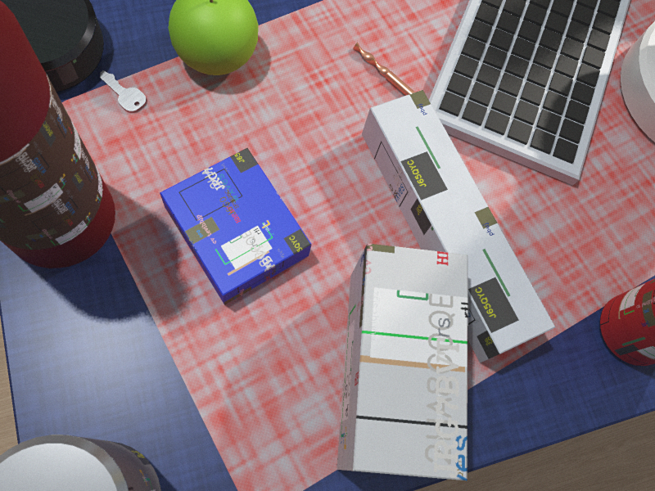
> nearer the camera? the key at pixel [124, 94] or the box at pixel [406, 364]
the box
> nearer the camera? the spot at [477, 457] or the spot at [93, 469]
the spot at [93, 469]
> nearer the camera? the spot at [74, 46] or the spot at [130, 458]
the spot at [130, 458]
